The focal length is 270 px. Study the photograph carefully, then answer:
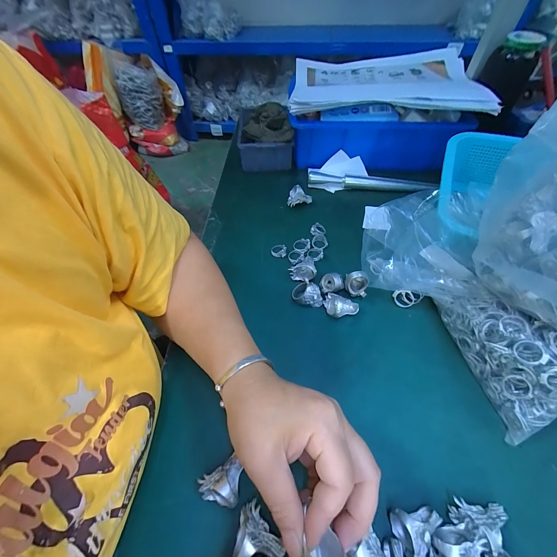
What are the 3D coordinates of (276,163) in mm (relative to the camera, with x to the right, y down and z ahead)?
(-4, -208, 489)

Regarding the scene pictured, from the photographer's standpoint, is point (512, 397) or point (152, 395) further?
point (512, 397)

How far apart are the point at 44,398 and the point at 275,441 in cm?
12.6

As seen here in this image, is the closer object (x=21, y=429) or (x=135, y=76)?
(x=21, y=429)

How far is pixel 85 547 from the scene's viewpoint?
0.162 m

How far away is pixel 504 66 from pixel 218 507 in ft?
2.189

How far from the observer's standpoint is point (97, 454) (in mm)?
172

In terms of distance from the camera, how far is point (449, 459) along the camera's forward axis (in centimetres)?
23.7

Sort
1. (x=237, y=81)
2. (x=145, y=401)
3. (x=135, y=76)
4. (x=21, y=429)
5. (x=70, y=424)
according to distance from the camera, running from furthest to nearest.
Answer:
1. (x=237, y=81)
2. (x=135, y=76)
3. (x=145, y=401)
4. (x=70, y=424)
5. (x=21, y=429)

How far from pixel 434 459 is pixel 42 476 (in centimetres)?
28.5

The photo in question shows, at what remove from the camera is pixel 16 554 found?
0.432 feet

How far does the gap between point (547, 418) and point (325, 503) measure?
0.215 metres

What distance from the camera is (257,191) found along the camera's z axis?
0.471m

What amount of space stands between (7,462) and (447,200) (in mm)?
430

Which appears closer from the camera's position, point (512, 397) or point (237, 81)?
point (512, 397)

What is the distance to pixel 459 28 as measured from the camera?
1.353 meters

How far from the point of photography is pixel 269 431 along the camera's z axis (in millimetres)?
169

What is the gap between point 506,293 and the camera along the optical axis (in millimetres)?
246

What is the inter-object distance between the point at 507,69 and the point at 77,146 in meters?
0.584

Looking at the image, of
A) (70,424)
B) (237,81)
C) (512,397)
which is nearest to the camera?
(70,424)

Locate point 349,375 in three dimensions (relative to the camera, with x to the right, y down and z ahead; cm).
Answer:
(7.3, 10.0, 27.8)

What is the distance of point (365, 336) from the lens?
306 millimetres

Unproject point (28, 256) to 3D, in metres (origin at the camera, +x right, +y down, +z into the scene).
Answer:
(-0.121, -0.011, 0.130)
